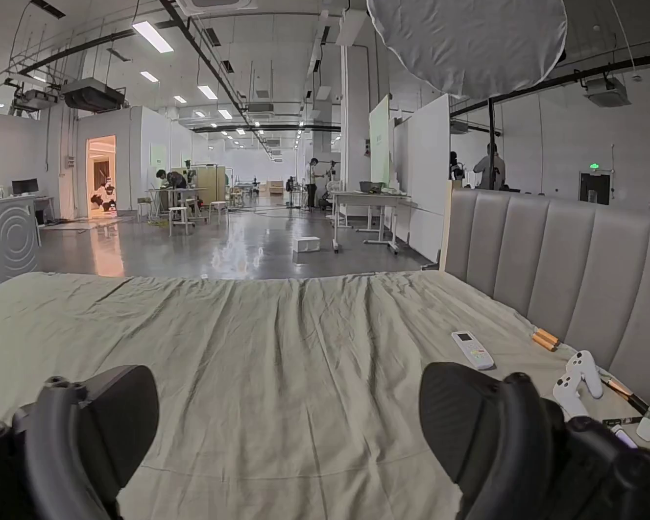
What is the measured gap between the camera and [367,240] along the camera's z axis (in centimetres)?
414.7

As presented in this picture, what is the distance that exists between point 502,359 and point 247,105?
26.914 feet

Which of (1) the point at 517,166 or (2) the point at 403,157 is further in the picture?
(1) the point at 517,166

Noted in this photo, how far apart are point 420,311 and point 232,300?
557 mm

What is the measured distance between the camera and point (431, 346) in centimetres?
59.8

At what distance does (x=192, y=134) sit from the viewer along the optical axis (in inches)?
255.91

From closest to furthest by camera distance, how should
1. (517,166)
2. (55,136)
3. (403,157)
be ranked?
(403,157) → (55,136) → (517,166)

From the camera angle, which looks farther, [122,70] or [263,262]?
[122,70]

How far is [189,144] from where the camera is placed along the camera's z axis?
6553mm

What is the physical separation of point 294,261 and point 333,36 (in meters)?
5.885

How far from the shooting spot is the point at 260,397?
0.432 meters

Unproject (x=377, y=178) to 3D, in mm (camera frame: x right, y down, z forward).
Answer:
(838, -1250, 4148)

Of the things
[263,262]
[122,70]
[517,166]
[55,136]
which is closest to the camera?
[263,262]

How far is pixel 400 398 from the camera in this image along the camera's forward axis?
444 millimetres

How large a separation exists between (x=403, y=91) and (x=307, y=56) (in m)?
2.679

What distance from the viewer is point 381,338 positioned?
2.097 ft

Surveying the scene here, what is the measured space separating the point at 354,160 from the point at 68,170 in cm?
732.6

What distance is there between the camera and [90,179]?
17.716ft

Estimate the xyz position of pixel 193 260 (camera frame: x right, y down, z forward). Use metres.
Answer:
(-1.529, 0.020, 2.995)

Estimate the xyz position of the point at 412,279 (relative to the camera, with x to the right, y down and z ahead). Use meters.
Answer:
(0.337, 0.077, 1.046)

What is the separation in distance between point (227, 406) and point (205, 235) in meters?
4.258

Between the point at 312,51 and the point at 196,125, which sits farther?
the point at 196,125

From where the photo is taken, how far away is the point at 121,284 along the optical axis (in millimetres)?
824
